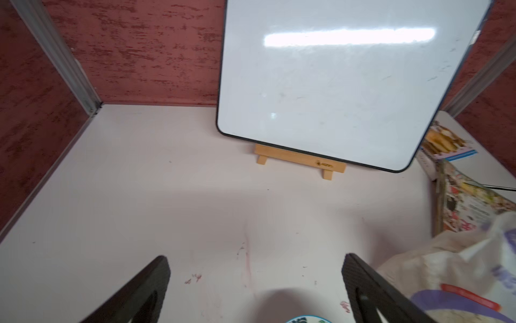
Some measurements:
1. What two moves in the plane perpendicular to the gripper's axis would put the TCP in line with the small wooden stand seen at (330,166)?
right 154 millimeters / down 91 millimeters
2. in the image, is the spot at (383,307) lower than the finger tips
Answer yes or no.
yes
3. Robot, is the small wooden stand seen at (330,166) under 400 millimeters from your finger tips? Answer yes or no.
yes
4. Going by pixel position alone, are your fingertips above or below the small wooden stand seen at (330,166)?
below
